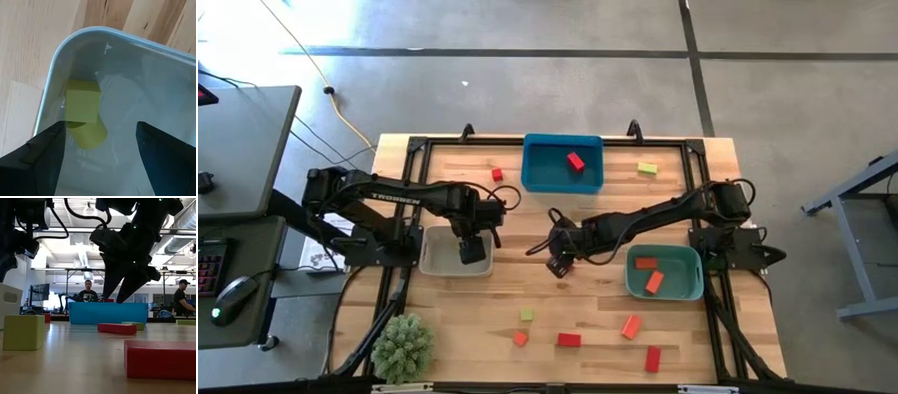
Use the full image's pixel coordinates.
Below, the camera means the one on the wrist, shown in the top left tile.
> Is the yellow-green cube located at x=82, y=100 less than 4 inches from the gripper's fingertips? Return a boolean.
True
